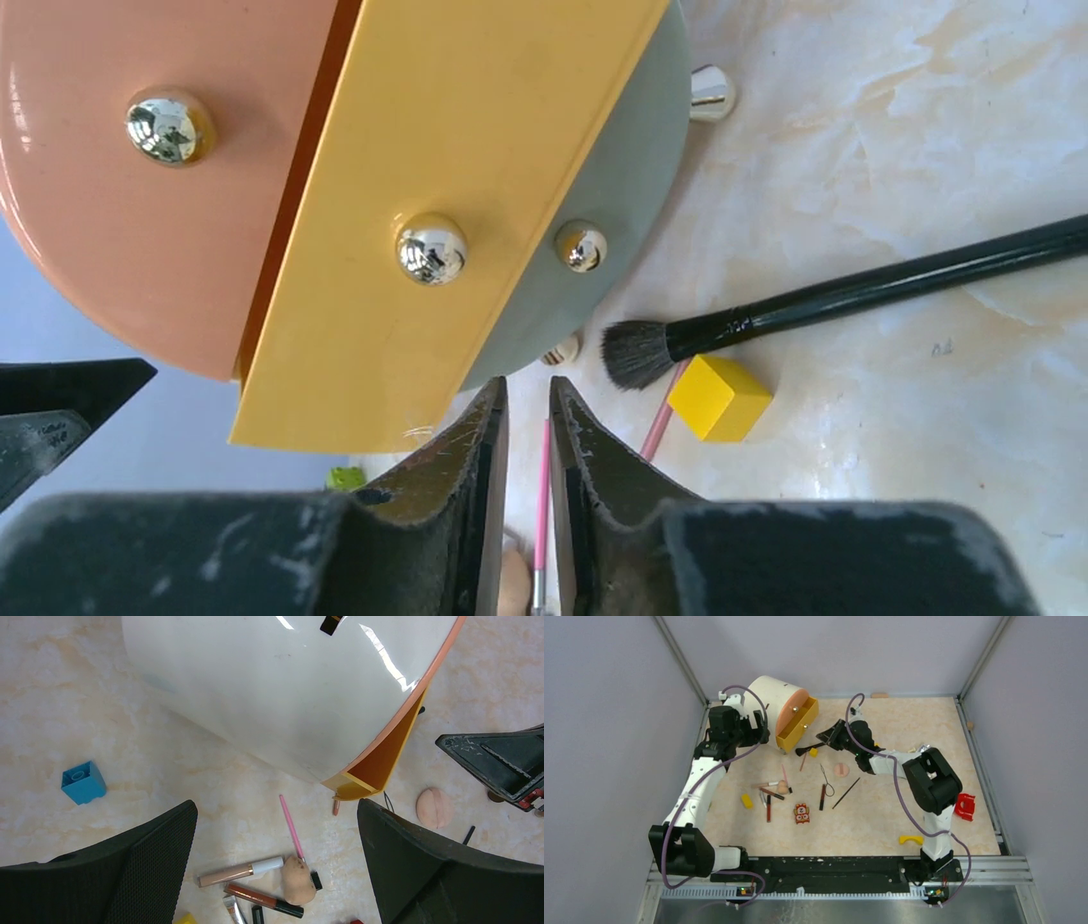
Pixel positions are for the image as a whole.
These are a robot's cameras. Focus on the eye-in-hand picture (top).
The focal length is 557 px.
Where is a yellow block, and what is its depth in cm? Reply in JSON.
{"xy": [719, 400], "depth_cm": 21.3}
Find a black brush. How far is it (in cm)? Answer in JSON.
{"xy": [847, 296], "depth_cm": 19.4}
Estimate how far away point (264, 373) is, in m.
0.19
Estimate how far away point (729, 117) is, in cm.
26.0
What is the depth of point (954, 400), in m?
0.17
